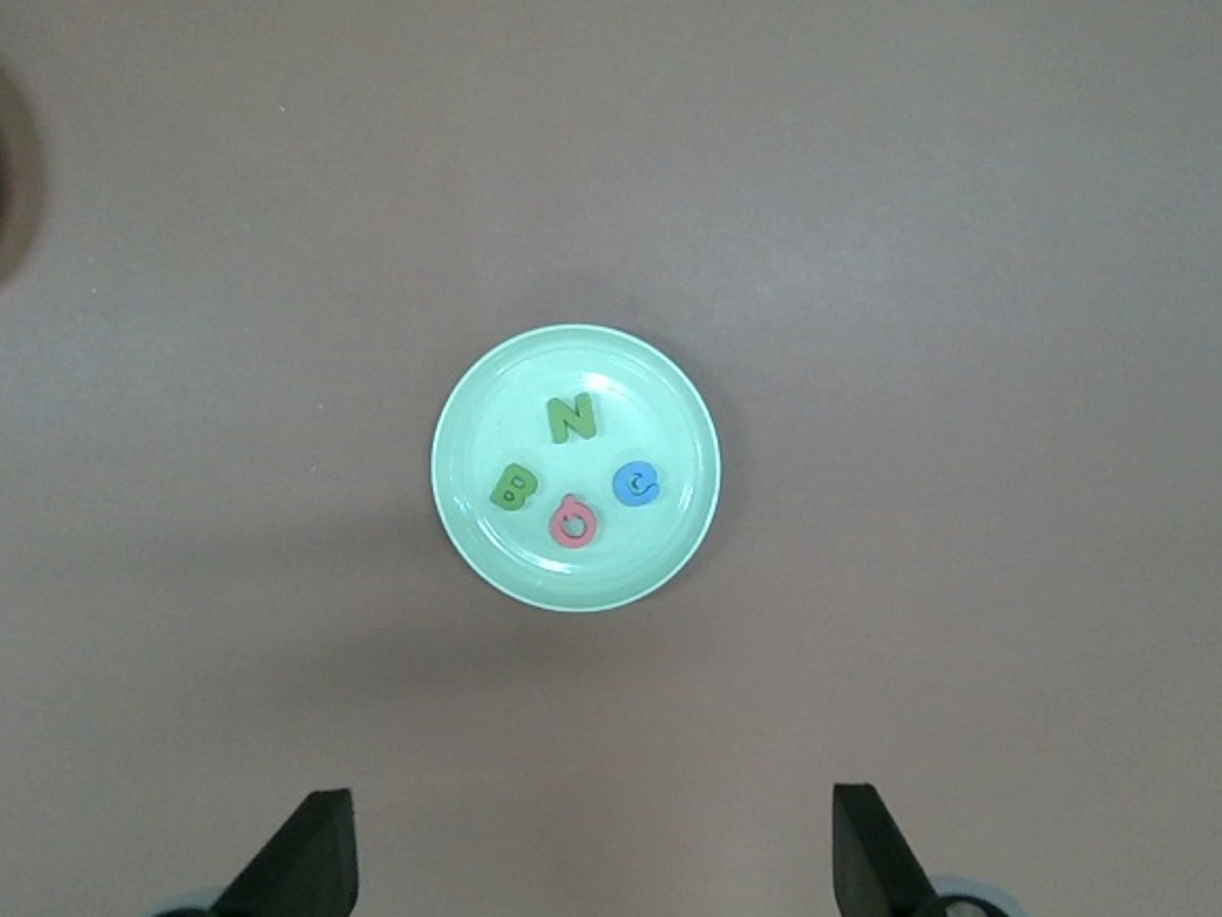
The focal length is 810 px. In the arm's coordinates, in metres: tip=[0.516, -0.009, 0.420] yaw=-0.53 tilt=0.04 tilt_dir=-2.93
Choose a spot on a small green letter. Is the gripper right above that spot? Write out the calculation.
Small green letter: at (566, 417)
Going straight down, the gripper lands at: (643, 506)
Error right in the picture ≈ -0.054 m
Error up in the picture ≈ 0.064 m
Picture right, in the arm's axes = (cos(yaw), sin(yaw)) = (cos(-0.53), sin(-0.53)) = (0.863, -0.506)
Picture up, in the arm's axes = (-sin(yaw), cos(yaw)) = (0.506, 0.863)
Move = error right × picture right + error up × picture up = -0.054 × (0.863, -0.506) + 0.064 × (0.506, 0.863) = (-0.014, 0.083) m
New position = tip + move = (0.516, -0.009) + (-0.014, 0.083) = (0.502, 0.074) m
Distance to move = √((-0.014)² + 0.083²) = 0.084 m
Lined up (within 0.02 m)? 0.084 ≥ 0.02, so no
